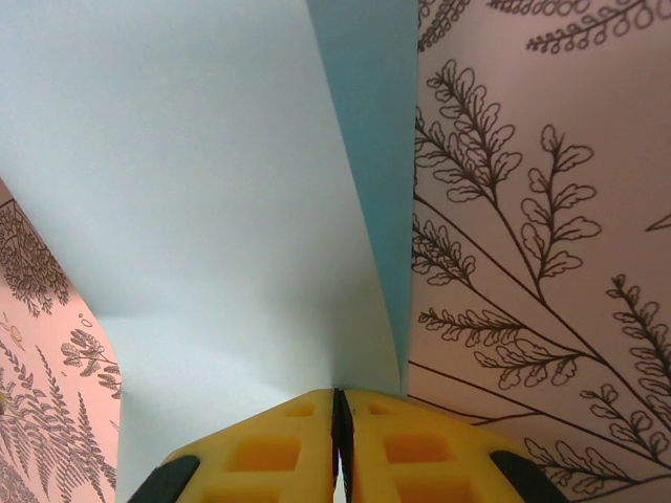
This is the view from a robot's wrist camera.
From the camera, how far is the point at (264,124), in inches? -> approx. 3.0in
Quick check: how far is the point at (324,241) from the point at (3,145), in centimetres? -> approx. 11.9cm
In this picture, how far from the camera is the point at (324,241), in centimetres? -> approx. 7.8cm
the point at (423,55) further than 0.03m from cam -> yes
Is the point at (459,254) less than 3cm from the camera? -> no
